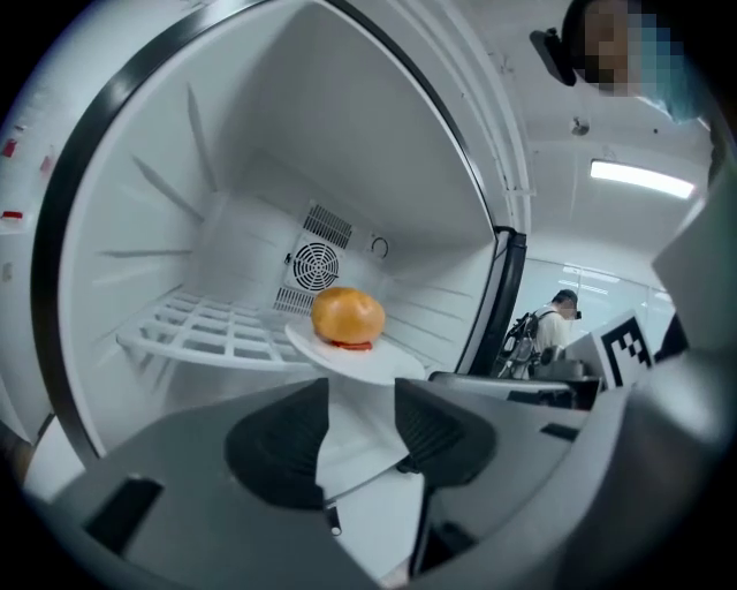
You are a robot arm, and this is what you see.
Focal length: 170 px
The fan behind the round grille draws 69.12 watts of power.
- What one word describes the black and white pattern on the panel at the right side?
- Checkered
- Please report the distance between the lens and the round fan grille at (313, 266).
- Roughly 0.276 m.
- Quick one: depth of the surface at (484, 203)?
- Roughly 0.189 m.
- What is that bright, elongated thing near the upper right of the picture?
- It is a lit ceiling light.
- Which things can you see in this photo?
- There is an open fridge with a grid shelf and a fan grille, a bun on a white plate, gripper jaws, a ceiling light, and a person in a cap in the background.
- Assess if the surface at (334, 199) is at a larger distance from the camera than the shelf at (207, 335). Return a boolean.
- True
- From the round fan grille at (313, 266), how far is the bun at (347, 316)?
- Roughly 0.155 m.
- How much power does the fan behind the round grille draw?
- 69.12 watts
